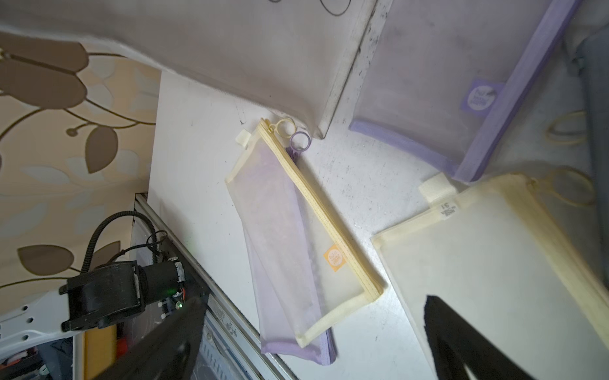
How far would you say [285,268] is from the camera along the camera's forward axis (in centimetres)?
28.0

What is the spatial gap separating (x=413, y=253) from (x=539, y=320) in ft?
0.265

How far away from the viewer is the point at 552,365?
138 millimetres

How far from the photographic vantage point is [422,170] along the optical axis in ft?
0.604

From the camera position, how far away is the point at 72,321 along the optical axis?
319mm

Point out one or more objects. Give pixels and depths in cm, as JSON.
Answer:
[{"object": "cream-trimmed pencil pouch", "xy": [295, 228], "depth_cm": 26.9}, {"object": "purple pouch", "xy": [428, 88], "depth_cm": 17.9}]

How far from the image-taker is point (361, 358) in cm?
21.9

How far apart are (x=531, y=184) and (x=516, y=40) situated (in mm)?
92

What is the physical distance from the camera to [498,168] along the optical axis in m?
0.153

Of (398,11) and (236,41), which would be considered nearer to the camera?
(236,41)

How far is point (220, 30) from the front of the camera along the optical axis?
14.9cm

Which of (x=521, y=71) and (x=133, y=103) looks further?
(x=133, y=103)

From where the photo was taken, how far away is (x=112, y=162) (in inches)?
23.23

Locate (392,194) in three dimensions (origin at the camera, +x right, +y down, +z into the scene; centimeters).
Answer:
(8.0, 0.4, 19.9)

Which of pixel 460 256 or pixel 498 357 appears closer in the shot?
pixel 498 357

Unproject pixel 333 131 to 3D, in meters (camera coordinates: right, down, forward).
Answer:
(0.032, -0.059, 0.237)

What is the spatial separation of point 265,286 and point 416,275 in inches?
7.70

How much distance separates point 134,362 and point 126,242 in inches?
31.65
